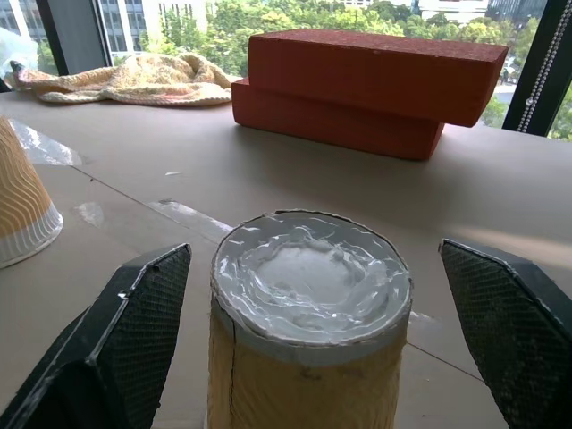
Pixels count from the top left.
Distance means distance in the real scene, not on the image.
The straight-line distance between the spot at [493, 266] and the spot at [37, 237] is 24.1 centimetres.
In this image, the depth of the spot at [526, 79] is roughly 53.6 centimetres.
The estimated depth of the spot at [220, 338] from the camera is 7.6 centimetres.
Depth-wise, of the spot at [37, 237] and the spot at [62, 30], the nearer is the spot at [37, 237].
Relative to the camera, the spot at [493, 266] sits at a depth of 7.5 centimetres.
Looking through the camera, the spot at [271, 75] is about 34.0 centimetres away.
